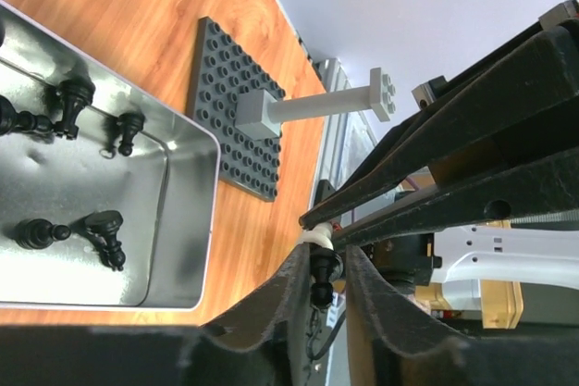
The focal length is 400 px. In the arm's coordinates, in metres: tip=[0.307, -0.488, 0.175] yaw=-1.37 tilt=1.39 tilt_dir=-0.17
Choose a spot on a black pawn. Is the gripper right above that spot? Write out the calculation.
Black pawn: at (39, 232)
Where the gripper would land: (64, 266)
Error right in the picture ~ -0.020 m
Error up in the picture ~ 0.015 m
Picture right, in the arm's axes = (cos(yaw), sin(yaw)) = (cos(-1.37), sin(-1.37)) = (0.199, -0.980)
Picture up, in the arm's axes = (-sin(yaw), cos(yaw)) = (0.980, 0.199)
Move = error right * picture right + error up * picture up = -0.020 * (0.199, -0.980) + 0.015 * (0.980, 0.199) = (0.011, 0.023) m
Target = tip + move = (0.307, -0.488) + (0.011, 0.023) = (0.318, -0.465) m
Distance to move = sqrt(0.011**2 + 0.023**2) = 0.025 m
Lined up (within 0.02 m)? 0.025 >= 0.02, so no
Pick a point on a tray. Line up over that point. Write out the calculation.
Tray: at (8, 179)
Where the gripper would land: (64, 266)
Error right in the picture ~ -0.036 m
Error up in the picture ~ 0.039 m
Picture right, in the arm's axes = (cos(yaw), sin(yaw)) = (cos(-1.37), sin(-1.37)) = (0.199, -0.980)
Picture up, in the arm's axes = (-sin(yaw), cos(yaw)) = (0.980, 0.199)
Move = error right * picture right + error up * picture up = -0.036 * (0.199, -0.980) + 0.039 * (0.980, 0.199) = (0.031, 0.043) m
Target = tip + move = (0.307, -0.488) + (0.031, 0.043) = (0.338, -0.445) m
Distance to move = sqrt(0.031**2 + 0.043**2) = 0.053 m
Lined up already (within 0.02 m)? 0.053 >= 0.02, so no
